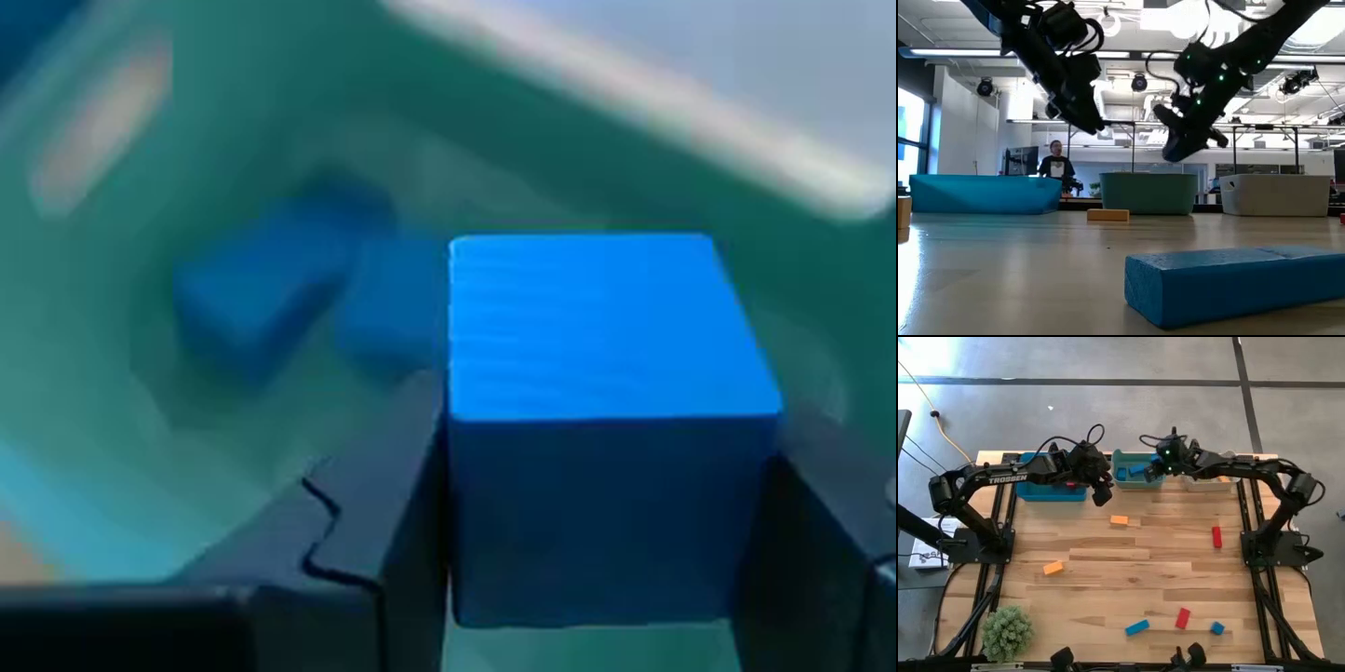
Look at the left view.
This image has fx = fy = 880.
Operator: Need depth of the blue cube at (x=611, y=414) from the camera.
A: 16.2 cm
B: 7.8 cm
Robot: B
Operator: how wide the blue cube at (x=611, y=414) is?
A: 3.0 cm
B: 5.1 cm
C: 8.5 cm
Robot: A
